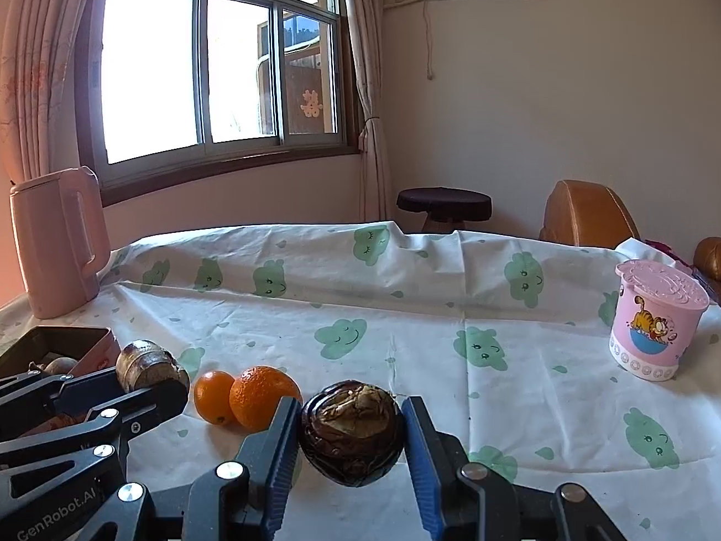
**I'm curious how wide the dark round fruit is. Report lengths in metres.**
0.035 m

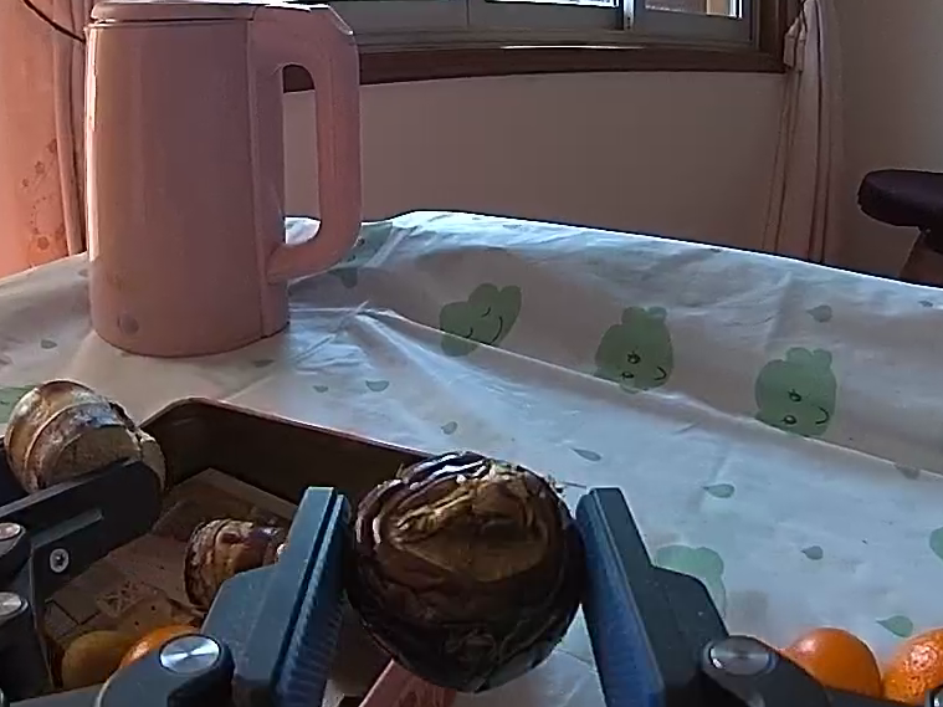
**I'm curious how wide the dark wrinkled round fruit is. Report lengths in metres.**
0.035 m

